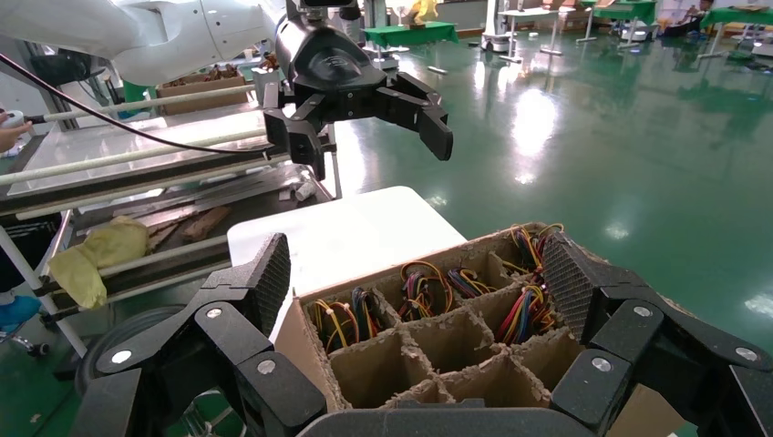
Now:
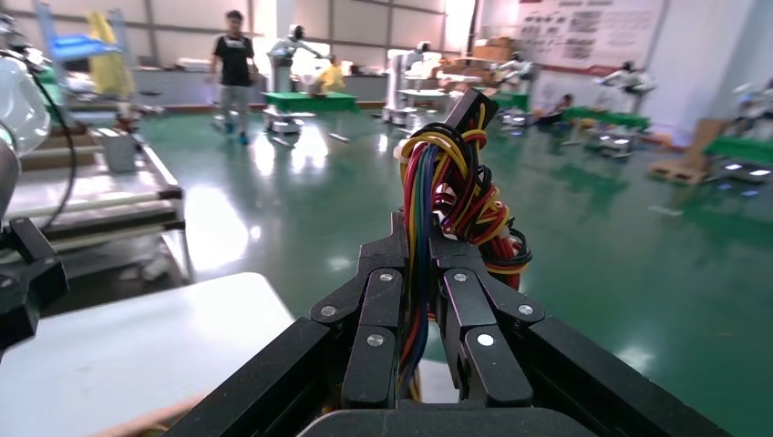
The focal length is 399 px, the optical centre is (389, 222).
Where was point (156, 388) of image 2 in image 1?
[353, 267]
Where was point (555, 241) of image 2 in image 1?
[686, 166]
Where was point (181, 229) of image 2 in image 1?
[334, 152]
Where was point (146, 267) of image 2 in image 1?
[297, 189]
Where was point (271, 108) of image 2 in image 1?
[369, 45]
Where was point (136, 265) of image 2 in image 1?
[288, 188]
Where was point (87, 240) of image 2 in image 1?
[263, 161]
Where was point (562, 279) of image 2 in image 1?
[695, 205]
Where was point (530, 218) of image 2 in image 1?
[655, 143]
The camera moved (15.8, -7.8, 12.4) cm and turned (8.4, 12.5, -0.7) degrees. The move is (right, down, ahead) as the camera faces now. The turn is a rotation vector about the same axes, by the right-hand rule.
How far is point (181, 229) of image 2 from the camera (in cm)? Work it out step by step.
Match in image 1: (334, 152)
Lens distortion: small
Without the rotation = (334, 152) rotated by (-8.4, -12.5, 0.7) degrees = (243, 208)
Disparity in x = 243 - 181 = 62 px
Pixels from centre = 243 - 389 = -146 px
Depth = (focal length * move right - pixels from centre * move ahead) / disparity = (399 * 15.8 - (-146) * 12.4) / 62 = (6304.2 - (-1810.4)) / 62 = 8114.6 / 62 = 130.9 cm
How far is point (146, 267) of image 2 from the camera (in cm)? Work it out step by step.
Match in image 1: (297, 189)
Lens distortion: small
Without the rotation = (297, 189) rotated by (-8.4, -12.5, 0.7) degrees = (199, 246)
Disparity in x = 199 - 146 = 53 px
Pixels from centre = 199 - 389 = -190 px
Depth = (focal length * move right - pixels from centre * move ahead) / disparity = (399 * 15.8 - (-190) * 12.4) / 53 = (6304.2 - (-2356)) / 53 = 8660.2 / 53 = 163.4 cm
